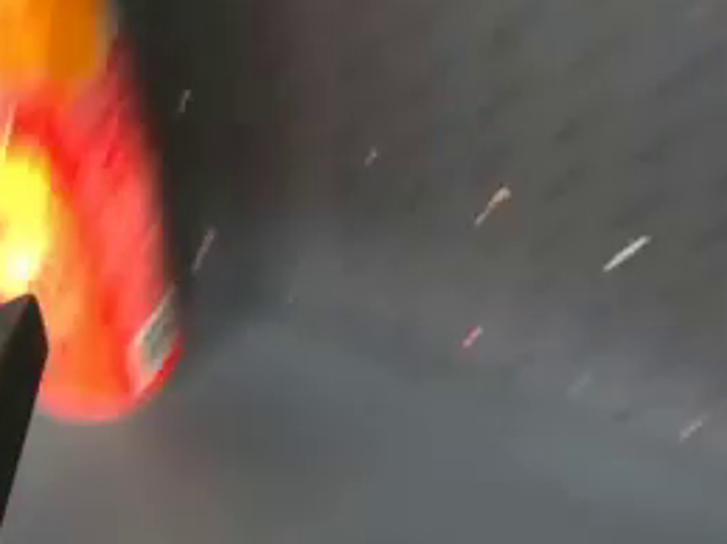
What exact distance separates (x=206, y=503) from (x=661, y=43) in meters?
0.243

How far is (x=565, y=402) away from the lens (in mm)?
384

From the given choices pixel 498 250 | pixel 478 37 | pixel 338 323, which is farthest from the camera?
pixel 338 323

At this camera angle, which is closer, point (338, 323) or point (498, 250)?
point (498, 250)

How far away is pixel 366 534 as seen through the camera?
363 mm

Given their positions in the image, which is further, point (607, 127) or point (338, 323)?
point (338, 323)

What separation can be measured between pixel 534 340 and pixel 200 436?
14.8cm

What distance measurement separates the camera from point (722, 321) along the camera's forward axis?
0.320 meters

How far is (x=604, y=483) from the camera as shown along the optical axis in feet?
1.226

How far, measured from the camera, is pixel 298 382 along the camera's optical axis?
0.411 meters

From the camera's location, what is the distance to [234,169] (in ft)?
1.224

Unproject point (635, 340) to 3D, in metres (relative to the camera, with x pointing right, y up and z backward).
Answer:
(0.101, -0.026, -0.343)

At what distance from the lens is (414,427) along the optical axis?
394 millimetres

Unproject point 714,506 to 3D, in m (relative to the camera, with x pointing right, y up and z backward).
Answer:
(0.141, -0.095, -0.367)

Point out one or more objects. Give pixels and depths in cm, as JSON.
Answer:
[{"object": "back can", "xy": [21, 136], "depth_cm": 27.7}]

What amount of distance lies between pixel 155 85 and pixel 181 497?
16.6 cm

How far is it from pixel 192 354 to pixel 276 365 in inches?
1.53

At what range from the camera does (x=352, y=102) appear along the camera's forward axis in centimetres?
32.5
